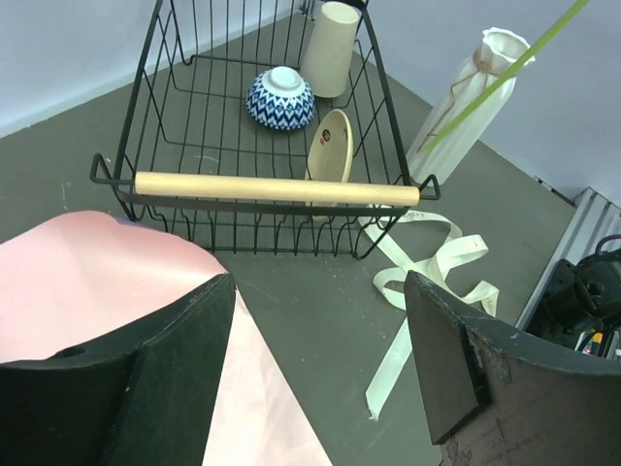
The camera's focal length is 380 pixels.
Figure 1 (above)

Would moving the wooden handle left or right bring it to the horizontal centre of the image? right
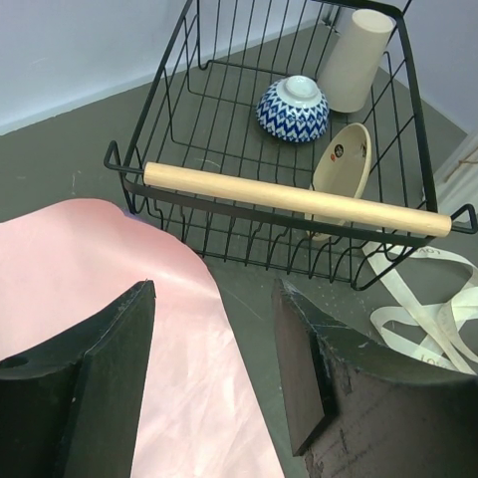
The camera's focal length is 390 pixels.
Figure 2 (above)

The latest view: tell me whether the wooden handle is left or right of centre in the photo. left
